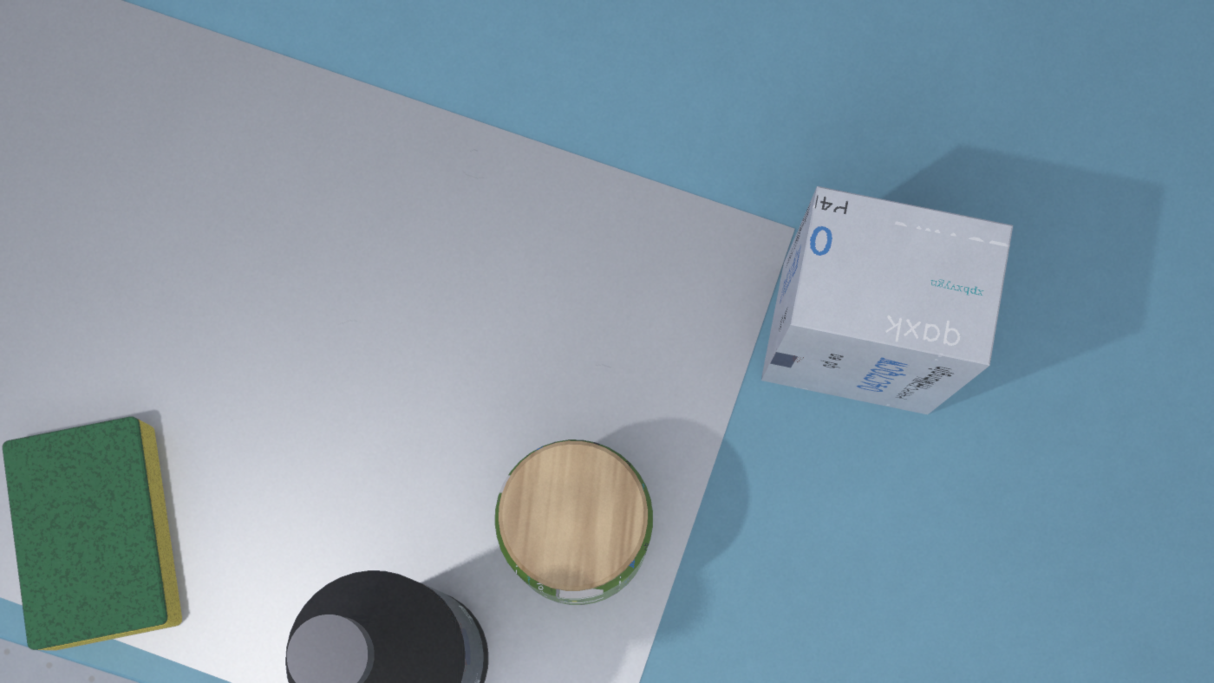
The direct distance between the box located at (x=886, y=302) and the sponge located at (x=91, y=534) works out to 43.9 cm.
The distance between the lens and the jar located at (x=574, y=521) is 79.5 cm.
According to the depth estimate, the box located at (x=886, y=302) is 78.0 cm from the camera.
